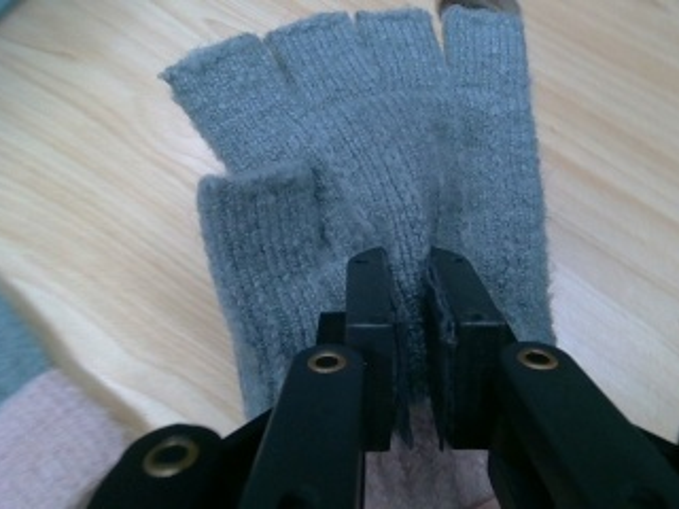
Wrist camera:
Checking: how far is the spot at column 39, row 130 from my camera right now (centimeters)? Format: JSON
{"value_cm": 24.8}
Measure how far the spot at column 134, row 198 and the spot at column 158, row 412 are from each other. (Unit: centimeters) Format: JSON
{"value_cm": 10.4}
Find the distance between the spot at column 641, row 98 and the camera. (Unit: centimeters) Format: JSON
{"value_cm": 24.0}
